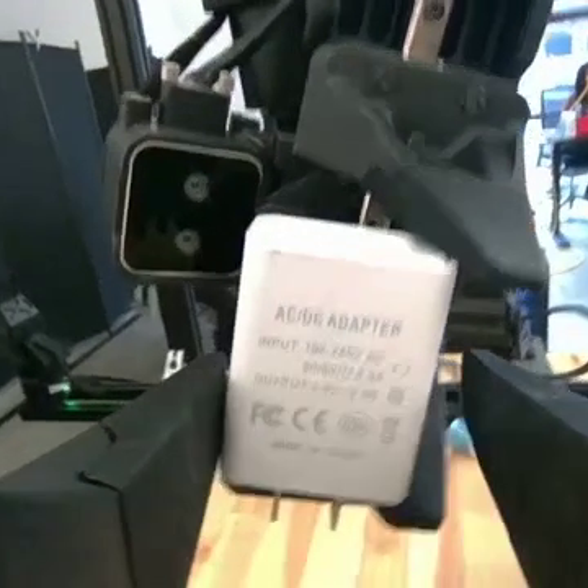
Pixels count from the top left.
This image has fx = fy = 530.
### Could you tell me whether the white adapter seen at (345, 288) would fit into a gap 1.9 centimeters wide? Yes or no?
no

